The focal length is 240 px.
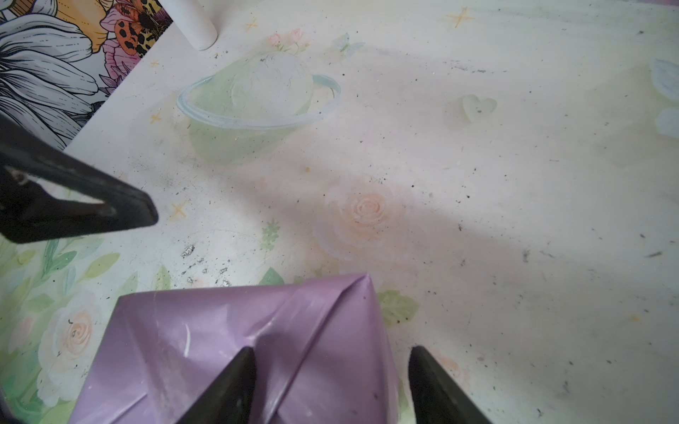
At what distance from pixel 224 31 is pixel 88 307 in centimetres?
45.0

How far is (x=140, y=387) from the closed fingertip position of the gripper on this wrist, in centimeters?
8.2

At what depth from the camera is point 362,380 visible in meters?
0.085

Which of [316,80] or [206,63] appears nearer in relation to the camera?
[316,80]

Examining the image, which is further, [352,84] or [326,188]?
[352,84]

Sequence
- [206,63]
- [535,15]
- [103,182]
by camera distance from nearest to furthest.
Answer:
[103,182]
[535,15]
[206,63]

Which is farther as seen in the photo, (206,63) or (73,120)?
(73,120)

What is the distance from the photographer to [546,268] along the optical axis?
19.4 centimetres

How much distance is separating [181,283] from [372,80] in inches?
12.86

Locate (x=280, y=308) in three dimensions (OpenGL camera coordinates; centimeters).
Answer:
(-2.2, -3.3, -9.9)

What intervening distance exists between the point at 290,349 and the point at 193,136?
36.1 centimetres

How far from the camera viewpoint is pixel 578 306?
0.182 metres

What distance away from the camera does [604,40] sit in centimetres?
24.8

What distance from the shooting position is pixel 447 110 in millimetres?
264

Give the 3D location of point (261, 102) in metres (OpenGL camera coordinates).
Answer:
(-0.103, 0.164, -0.339)

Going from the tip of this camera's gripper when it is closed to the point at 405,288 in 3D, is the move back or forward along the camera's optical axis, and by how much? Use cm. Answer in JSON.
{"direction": "forward", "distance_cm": 12.0}

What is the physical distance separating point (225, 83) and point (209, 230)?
0.756 ft

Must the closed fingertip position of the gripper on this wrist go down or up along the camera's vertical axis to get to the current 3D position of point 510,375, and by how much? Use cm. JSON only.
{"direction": "down", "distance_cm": 5.5}

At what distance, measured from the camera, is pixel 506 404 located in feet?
0.568

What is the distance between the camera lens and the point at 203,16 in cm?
39.2

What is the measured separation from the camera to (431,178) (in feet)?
0.795

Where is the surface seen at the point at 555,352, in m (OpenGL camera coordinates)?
(0.166, -0.089, -0.176)

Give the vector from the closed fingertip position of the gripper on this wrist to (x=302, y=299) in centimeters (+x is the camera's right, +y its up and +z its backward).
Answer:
(-1.1, 2.2, -0.4)

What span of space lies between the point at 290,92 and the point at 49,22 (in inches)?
17.28

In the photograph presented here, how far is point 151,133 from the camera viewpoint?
0.375 meters

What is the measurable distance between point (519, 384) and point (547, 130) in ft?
0.707

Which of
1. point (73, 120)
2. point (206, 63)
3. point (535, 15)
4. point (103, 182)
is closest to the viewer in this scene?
point (103, 182)
